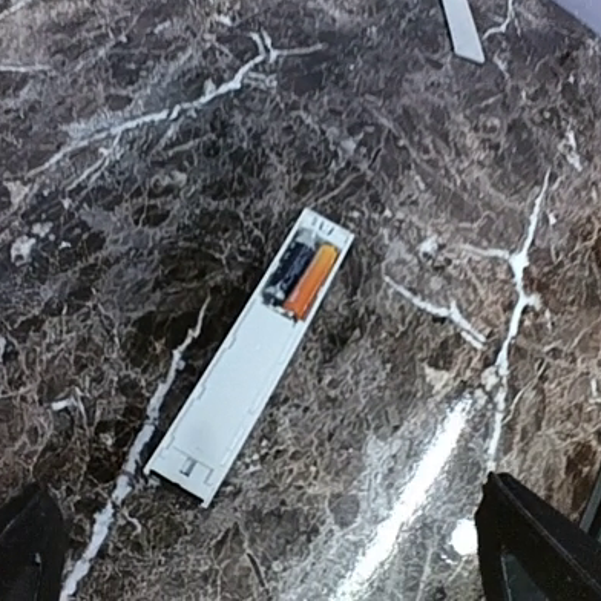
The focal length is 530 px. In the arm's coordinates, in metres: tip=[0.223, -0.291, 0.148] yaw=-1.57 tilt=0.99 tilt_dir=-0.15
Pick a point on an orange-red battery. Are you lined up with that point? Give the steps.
Orange-red battery: at (301, 298)
Spot straight below the gripper: (203, 522)
Offset right in the image ≈ 0.039 m
Offset up in the image ≈ 0.100 m
Image right, in the arm's axes = (cos(yaw), sin(yaw)) = (cos(-1.57), sin(-1.57)) = (0.001, -1.000)
Image up, in the arm's axes = (-sin(yaw), cos(yaw)) = (1.000, 0.001)
Move = offset right · image right + offset up · image up = 0.039 · (0.001, -1.000) + 0.100 · (1.000, 0.001) = (0.100, -0.039) m
Goal = tip + move = (0.223, -0.291) + (0.100, -0.039) = (0.323, -0.330) m
Distance to move = √(0.100² + (-0.039)²) = 0.107 m
Lined up (within 0.02 m)? 0.107 ≥ 0.02, so no
